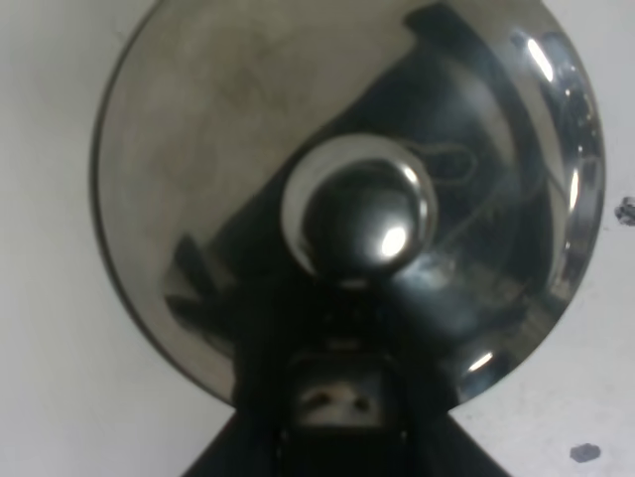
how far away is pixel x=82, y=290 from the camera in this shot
24.5 cm
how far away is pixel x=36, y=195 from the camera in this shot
24.4 cm
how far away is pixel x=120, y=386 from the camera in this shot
24.7 cm
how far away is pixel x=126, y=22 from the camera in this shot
23.4 cm
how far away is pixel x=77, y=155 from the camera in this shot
24.1 cm
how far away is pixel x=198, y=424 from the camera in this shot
24.6 cm
